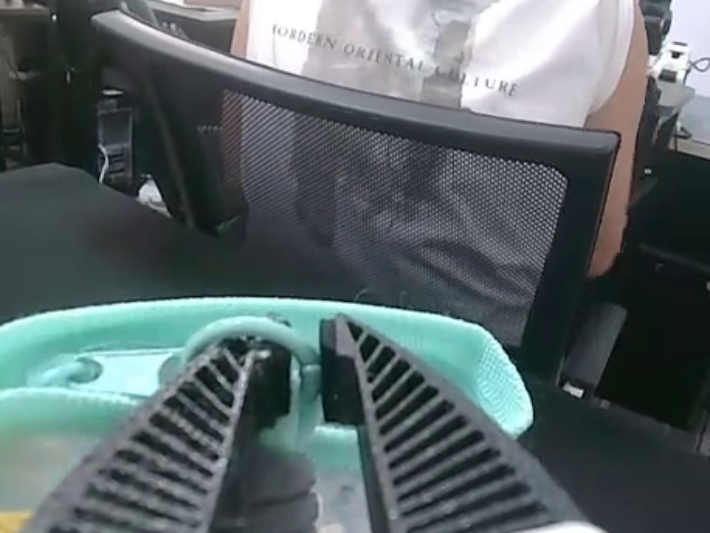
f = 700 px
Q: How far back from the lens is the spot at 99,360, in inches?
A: The spot at 99,360 sits about 5.5 inches away.
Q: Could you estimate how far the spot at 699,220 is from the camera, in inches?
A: Maybe 71.6 inches.
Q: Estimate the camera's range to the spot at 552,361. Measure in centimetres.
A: Maybe 72.2 centimetres.
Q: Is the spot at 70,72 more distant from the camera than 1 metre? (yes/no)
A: yes
